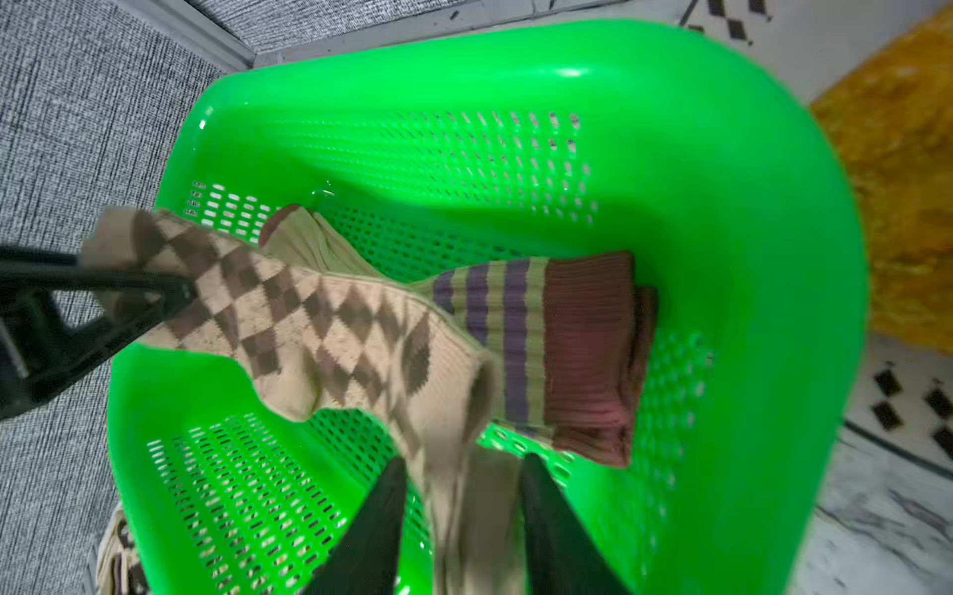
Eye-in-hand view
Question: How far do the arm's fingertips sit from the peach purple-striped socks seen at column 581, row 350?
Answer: ~3.0 in.

